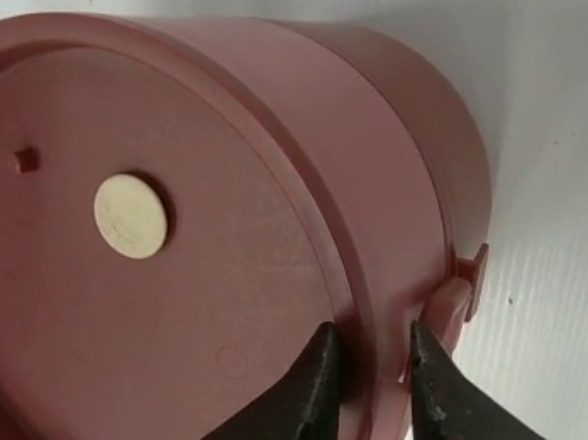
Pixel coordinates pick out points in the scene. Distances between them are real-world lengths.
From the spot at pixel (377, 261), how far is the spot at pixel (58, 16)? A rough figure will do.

9 cm.

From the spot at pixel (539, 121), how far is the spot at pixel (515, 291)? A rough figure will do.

8 cm.

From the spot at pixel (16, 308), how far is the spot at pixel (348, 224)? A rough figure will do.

11 cm.

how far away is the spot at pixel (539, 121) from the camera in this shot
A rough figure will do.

27 cm.

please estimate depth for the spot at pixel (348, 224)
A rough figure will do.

14 cm.

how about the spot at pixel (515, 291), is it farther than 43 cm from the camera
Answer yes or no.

No.

